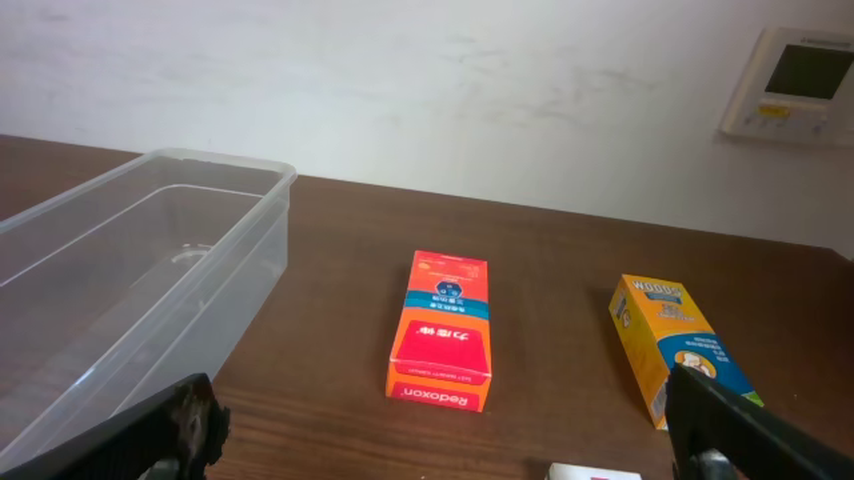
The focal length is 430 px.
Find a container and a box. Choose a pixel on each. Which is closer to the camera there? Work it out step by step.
Container: at (143, 260), depth ~ 38.5 cm
Box: at (441, 362), depth ~ 28.5 cm
Depths: 28.5 < 38.5
Closer to the camera: box
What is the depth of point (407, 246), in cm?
49.1
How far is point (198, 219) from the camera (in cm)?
41.5
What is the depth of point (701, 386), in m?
0.078
